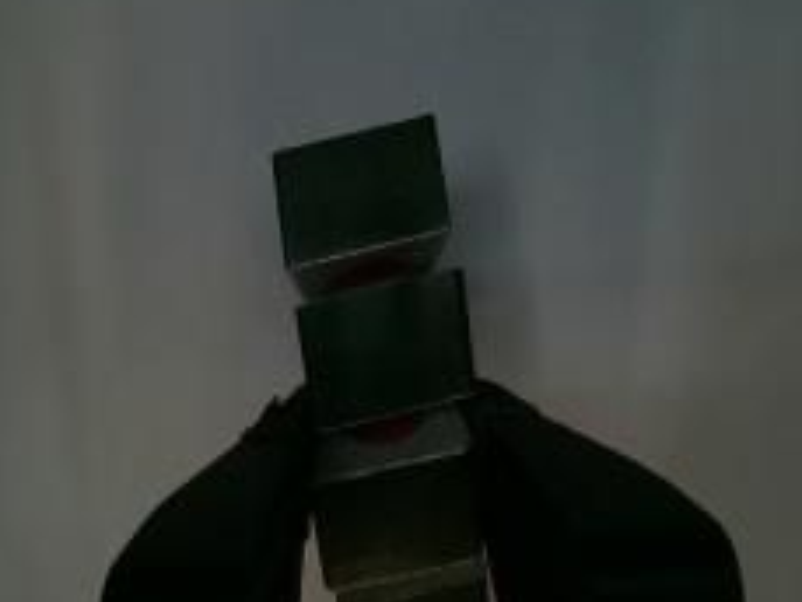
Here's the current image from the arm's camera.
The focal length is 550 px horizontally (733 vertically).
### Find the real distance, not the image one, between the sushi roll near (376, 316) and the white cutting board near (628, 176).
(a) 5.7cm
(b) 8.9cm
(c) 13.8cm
b

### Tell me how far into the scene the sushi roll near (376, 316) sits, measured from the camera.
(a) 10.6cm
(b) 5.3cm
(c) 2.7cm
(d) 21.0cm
a

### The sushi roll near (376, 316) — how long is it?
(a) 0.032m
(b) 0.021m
a

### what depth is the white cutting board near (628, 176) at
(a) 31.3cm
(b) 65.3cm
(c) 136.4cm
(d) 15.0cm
d

